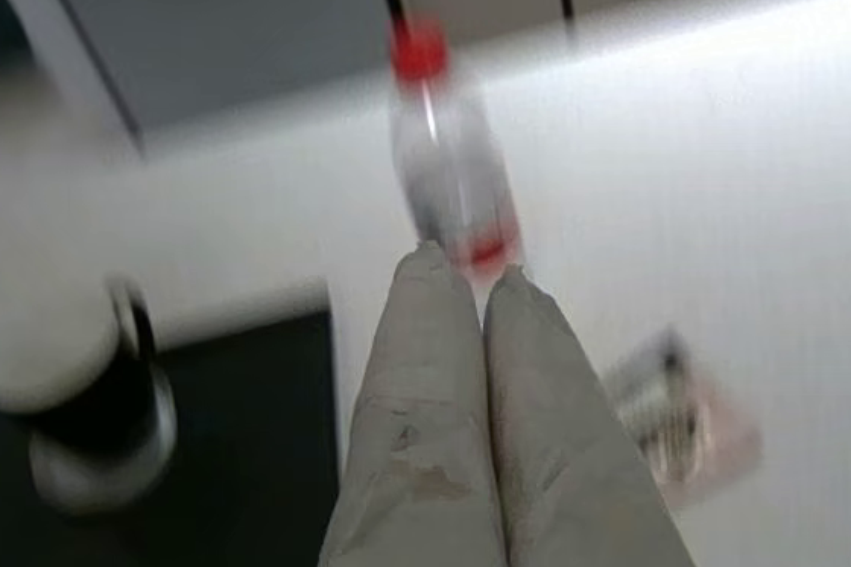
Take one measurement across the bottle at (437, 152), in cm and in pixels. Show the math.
True size ≈ 5.7 cm
Edges: (395, 167), (492, 135)
Size in pixels = √((492 − 395)² + (167 − 135)²) = 102 px
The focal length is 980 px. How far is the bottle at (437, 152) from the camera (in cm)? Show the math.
Depth = focal length × true size / size in pixels = 980 × 5.7 / 102 = 54.8 cm
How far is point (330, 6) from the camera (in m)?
1.933
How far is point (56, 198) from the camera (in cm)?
90.7
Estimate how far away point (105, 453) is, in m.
0.619
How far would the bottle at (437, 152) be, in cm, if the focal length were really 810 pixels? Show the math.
Depth = focal length × true size / size in pixels = 810 × 5.7 / 102 = 45.3 cm
